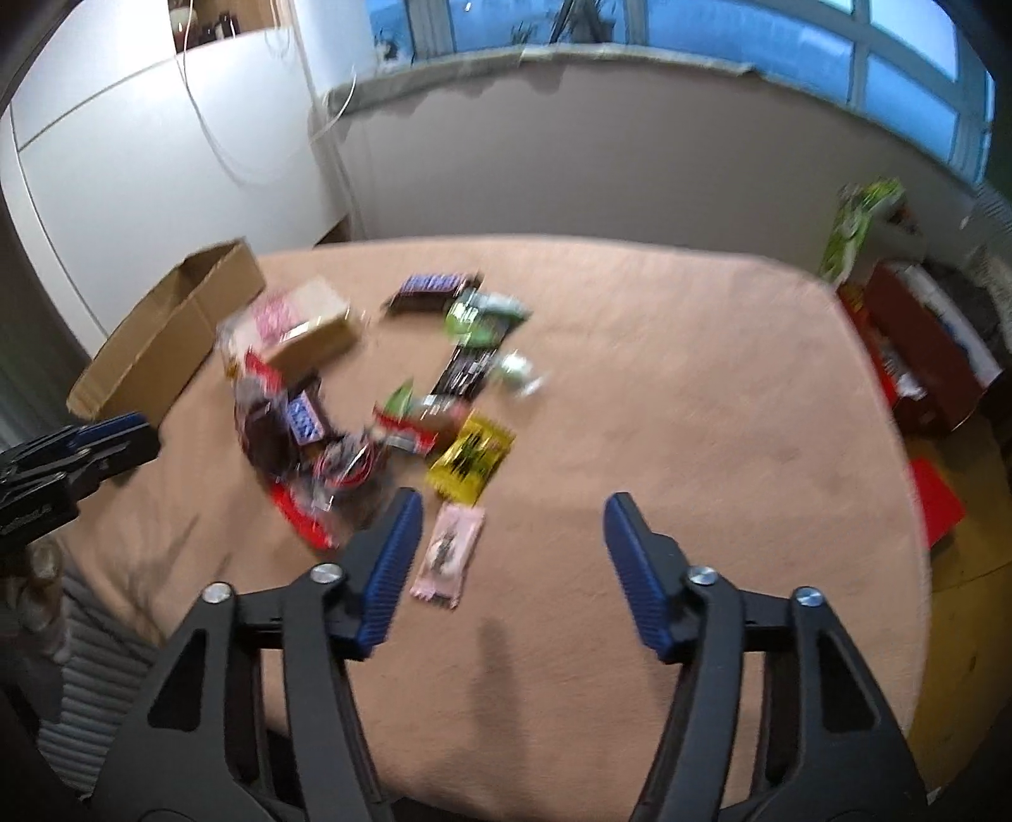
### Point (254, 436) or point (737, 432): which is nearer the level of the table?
point (737, 432)

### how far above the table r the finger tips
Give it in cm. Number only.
5.4

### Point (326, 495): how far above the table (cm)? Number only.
2.6

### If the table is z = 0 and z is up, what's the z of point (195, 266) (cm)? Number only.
4.6

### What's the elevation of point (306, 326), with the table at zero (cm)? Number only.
2.9

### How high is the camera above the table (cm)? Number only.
17.7

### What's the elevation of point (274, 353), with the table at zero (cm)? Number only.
2.8

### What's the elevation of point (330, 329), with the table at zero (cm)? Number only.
2.0

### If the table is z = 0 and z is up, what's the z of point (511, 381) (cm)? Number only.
0.0

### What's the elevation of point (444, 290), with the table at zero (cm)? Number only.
1.8

